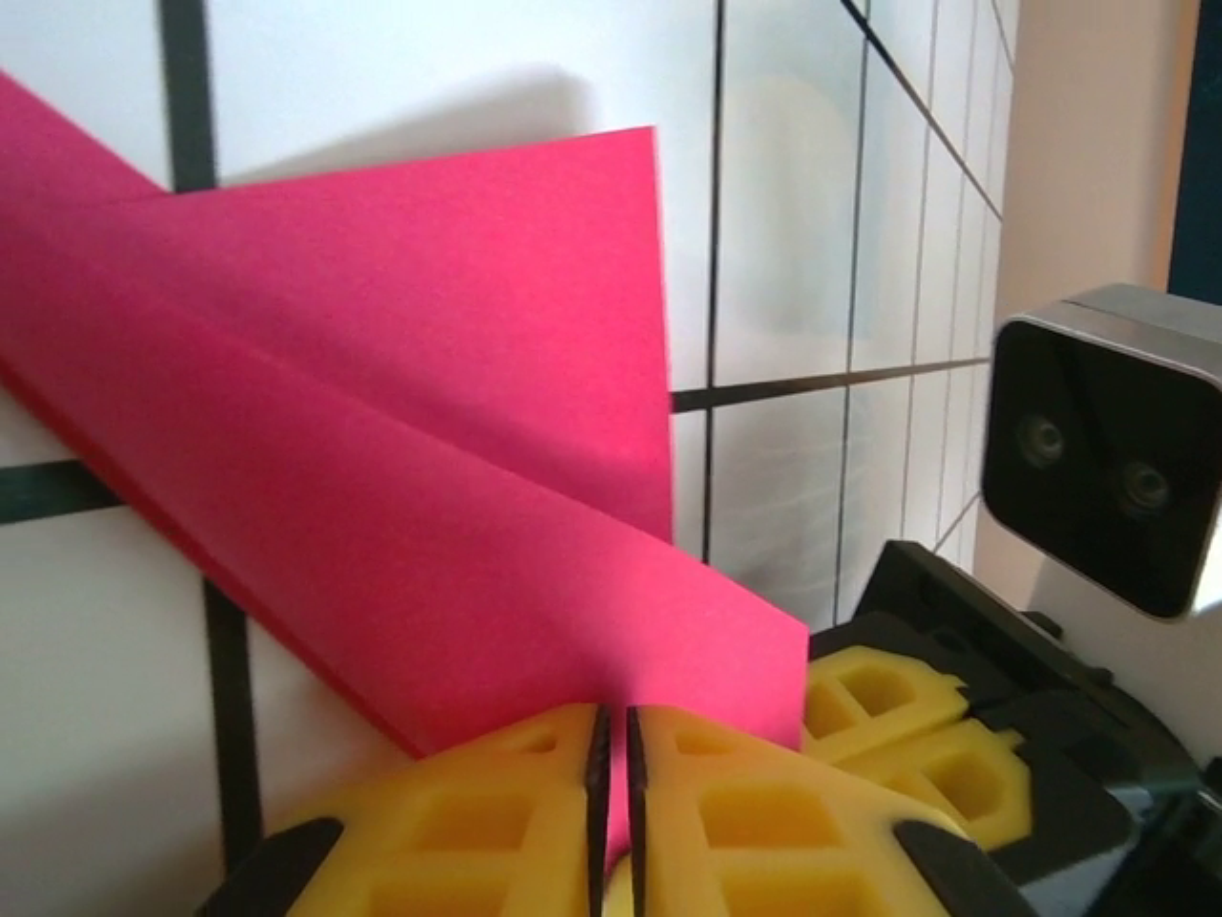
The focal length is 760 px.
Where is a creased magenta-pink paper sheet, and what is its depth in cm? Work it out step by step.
Pixel: (375, 386)
Edge pixels: (375, 721), (418, 163)
Size in the image = sqrt((418 - 375)^2 + (721 - 163)^2) = 560 px
Real size: about 5.7 cm
Distance = focal length * real size / size in the image = 760 * 5.7 / 560 = 7.7 cm
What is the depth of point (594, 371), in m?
0.100
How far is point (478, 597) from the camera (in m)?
0.080
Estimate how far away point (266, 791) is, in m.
0.071
